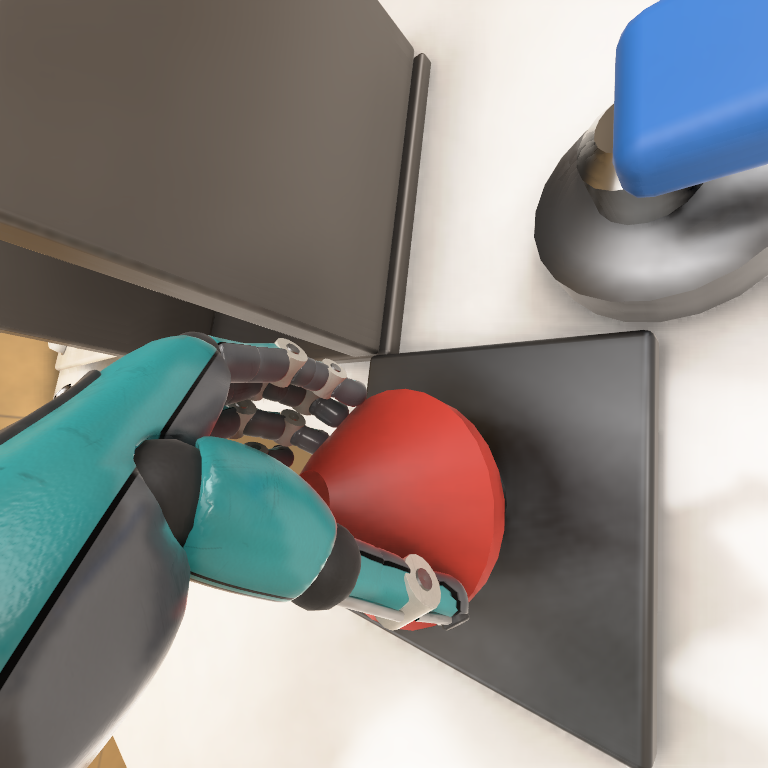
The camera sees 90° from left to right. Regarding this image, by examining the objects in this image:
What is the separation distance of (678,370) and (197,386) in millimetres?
134

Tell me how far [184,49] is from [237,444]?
14.4cm

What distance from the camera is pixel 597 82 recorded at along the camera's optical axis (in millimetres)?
154

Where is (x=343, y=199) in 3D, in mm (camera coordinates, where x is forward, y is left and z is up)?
(178, 19, 86)

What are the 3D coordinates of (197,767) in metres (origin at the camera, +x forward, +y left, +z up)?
(0.248, 0.120, -0.247)

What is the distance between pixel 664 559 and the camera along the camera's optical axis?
11.2 centimetres

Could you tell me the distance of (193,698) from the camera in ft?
0.873

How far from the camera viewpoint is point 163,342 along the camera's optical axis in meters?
0.075

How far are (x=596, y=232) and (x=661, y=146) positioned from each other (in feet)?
0.171

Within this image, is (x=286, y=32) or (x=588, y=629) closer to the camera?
(x=588, y=629)

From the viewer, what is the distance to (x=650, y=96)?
70mm

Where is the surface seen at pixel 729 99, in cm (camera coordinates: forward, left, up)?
(6.2, -5.6, 4.6)

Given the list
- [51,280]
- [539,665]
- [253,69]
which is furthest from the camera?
[51,280]

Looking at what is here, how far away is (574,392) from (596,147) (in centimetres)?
6.9

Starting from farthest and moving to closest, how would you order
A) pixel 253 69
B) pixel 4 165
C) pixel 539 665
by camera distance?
1. pixel 253 69
2. pixel 539 665
3. pixel 4 165

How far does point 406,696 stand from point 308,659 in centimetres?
6.5

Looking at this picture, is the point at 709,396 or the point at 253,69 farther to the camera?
the point at 253,69

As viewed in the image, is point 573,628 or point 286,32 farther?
point 286,32

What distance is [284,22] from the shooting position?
0.514ft

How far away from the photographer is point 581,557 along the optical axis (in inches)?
4.57

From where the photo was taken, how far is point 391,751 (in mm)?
159

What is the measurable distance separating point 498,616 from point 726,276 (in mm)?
121

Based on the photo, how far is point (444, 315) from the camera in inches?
7.21
